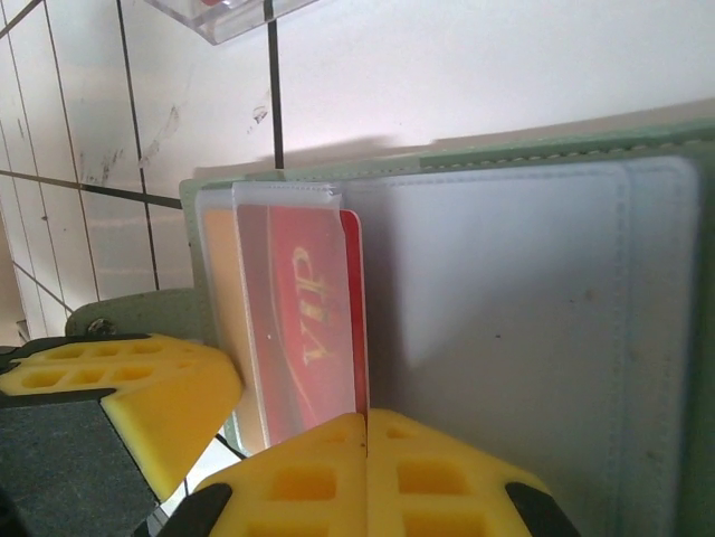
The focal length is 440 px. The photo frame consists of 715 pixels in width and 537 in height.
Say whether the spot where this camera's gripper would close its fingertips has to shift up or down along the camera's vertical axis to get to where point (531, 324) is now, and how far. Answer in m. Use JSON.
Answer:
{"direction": "up", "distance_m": 0.026}

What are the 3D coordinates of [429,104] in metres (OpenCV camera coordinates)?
(0.014, -0.033, 0.086)

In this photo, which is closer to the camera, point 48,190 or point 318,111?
point 318,111

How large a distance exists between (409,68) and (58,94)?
0.251 m

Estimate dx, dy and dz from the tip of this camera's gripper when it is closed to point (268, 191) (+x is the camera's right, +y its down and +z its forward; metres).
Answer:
(-0.023, -0.053, 0.010)

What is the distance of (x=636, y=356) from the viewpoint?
0.065m

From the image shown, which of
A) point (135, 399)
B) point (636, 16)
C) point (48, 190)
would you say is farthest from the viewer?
point (48, 190)

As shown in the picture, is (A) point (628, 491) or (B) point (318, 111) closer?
(A) point (628, 491)

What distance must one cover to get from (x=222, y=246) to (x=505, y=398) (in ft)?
0.290

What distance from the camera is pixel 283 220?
10.2cm

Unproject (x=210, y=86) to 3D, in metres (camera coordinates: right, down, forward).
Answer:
(-0.047, -0.059, 0.140)

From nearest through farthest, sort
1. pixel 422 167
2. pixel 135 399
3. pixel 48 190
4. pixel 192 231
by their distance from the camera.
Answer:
1. pixel 422 167
2. pixel 135 399
3. pixel 192 231
4. pixel 48 190

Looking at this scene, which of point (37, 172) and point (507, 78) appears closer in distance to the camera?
point (507, 78)

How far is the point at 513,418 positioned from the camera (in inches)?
3.09

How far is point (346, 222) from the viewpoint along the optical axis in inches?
3.46

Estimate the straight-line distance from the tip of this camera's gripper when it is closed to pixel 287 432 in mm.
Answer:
37

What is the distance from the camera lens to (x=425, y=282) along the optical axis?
8.1cm

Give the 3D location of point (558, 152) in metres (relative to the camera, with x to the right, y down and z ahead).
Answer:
(0.033, -0.020, 0.072)

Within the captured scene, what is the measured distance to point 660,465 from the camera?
66mm

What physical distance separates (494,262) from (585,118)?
0.086ft

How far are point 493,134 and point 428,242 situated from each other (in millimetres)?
22

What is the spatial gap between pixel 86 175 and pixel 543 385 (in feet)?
0.858

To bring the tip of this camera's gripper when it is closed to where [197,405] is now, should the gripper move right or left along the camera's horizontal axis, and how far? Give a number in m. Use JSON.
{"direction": "left", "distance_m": 0.049}

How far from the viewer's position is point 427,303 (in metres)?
0.082

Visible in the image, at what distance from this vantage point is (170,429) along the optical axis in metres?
0.123

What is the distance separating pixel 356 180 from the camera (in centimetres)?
8.8
